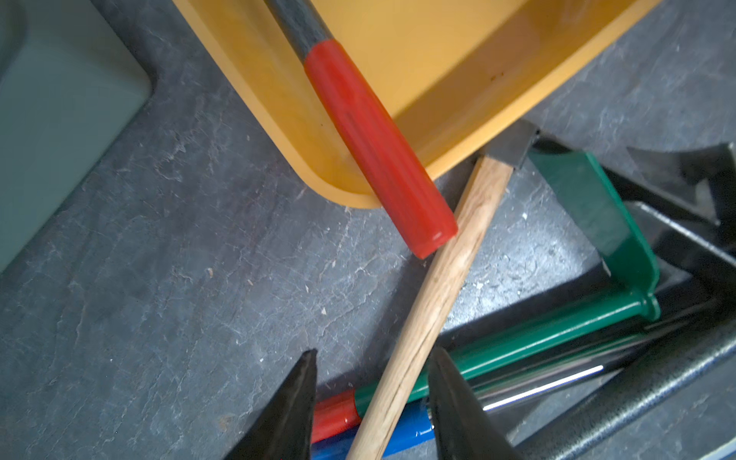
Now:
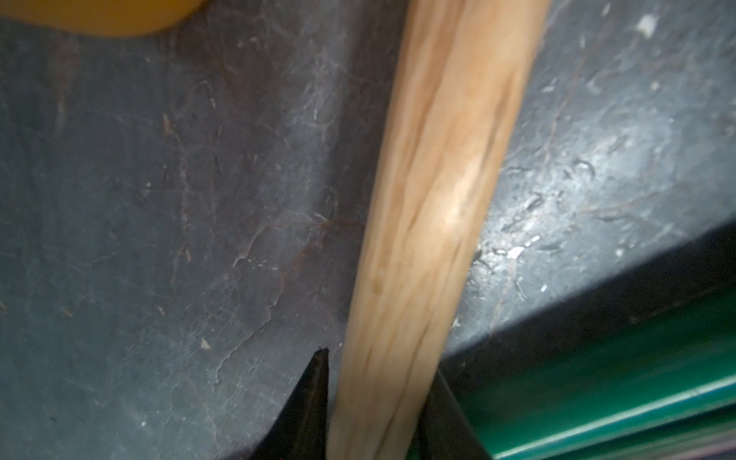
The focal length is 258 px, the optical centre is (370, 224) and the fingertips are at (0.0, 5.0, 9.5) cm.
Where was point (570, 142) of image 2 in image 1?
[501, 247]
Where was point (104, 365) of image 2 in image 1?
[256, 317]
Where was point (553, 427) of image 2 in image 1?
[487, 358]
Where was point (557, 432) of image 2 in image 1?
[489, 360]
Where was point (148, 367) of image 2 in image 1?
[283, 321]
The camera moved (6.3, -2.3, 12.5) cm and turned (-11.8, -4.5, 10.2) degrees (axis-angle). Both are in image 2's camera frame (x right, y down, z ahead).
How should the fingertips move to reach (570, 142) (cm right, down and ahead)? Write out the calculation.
Match in image 1: (501, 247)
Lens distortion: small
Without the rotation = (501, 247) rotated by (11.8, 4.5, -10.2) degrees = (527, 167)
Parallax in x = 527 - 570 = -43 px
Pixels from centre = 527 - 370 = 157 px
Depth = (focal length * move right - pixels from centre * move ahead) / parallax = (258 * 6.3 - 157 * 12.5) / (-43) = (1625.4 - 1962.5) / (-43) = -337.1 / (-43) = 7.8 cm
Right of the camera ≈ 6.1 cm
Down from the camera ≈ -2.3 cm
Offset = (right, down, depth) - fingertips = (6.1, -2.3, 7.8) - (0.0, 5.0, 9.5) = (6.1, -7.3, -1.7) cm
Is that point where the fingertips would close? no
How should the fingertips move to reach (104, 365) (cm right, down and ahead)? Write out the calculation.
Match in image 1: (256, 317)
Lens distortion: small
Without the rotation = (256, 317) rotated by (11.8, 4.5, -10.2) degrees = (297, 274)
Parallax in x = 297 - 104 = 193 px
Pixels from centre = 297 - 370 = -73 px
Depth = (focal length * move right - pixels from centre * move ahead) / parallax = (258 * 6.3 - (-73) * 12.5) / 193 = (1625.4 - (-912.5)) / 193 = 2537.9 / 193 = 13.1 cm
Right of the camera ≈ -13.6 cm
Down from the camera ≈ 6.7 cm
Offset = (right, down, depth) - fingertips = (-13.6, 6.7, 13.1) - (0.0, 5.0, 9.5) = (-13.6, 1.7, 3.6) cm
Is that point where the fingertips would close? no
